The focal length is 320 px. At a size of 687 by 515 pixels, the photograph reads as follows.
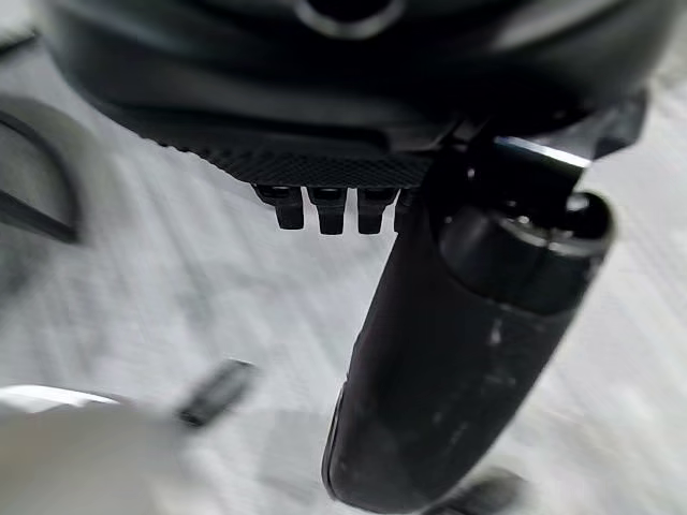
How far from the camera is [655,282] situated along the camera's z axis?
2.225ft

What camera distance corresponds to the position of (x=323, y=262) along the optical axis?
667mm

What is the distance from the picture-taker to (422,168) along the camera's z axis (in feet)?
0.221

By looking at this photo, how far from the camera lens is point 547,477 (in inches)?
21.94

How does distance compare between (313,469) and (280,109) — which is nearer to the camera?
(280,109)

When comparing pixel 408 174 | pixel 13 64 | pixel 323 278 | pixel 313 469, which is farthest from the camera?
pixel 13 64

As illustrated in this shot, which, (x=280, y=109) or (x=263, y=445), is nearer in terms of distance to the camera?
(x=280, y=109)

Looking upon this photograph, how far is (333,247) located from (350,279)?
0.255ft

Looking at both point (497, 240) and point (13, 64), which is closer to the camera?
point (497, 240)

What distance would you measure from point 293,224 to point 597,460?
699 mm

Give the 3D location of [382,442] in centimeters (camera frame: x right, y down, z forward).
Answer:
(0.5, 3.7, 7.1)

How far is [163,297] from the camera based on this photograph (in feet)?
2.099

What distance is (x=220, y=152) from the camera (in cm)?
6.7

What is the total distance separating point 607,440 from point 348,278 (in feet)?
1.794

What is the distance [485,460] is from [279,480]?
349 millimetres

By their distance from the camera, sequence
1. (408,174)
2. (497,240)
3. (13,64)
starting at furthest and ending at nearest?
1. (13,64)
2. (408,174)
3. (497,240)

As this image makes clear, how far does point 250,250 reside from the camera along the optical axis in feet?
2.204

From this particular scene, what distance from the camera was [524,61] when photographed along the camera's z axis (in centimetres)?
4.3

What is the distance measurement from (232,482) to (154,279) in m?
0.401

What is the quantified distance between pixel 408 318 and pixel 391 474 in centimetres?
4.1

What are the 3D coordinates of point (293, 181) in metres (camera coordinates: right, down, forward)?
(-0.017, -0.023, 0.085)

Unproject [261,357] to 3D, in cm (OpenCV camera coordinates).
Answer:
(-18.0, 16.2, 60.7)

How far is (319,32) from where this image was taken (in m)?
0.042
